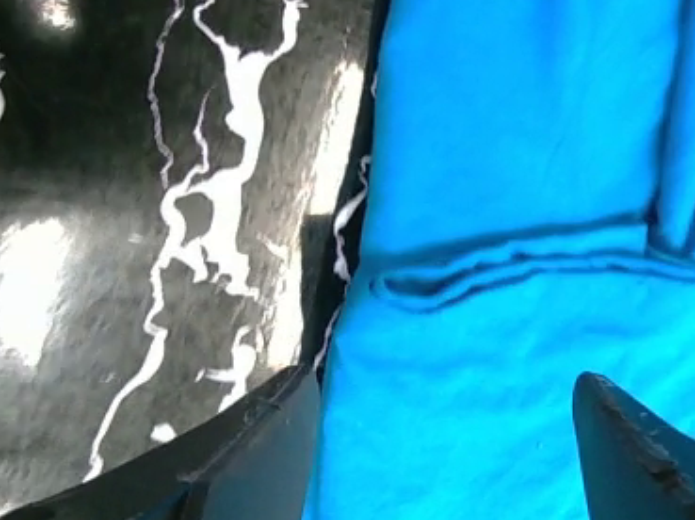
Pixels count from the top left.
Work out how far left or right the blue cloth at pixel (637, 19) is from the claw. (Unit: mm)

Should be 54 mm right.

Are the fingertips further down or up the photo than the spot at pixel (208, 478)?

In the photo, the fingertips appear further up.

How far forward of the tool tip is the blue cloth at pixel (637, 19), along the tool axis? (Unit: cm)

About 11.7 cm.

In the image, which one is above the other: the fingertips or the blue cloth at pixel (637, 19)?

In the image, the blue cloth at pixel (637, 19) is above the fingertips.

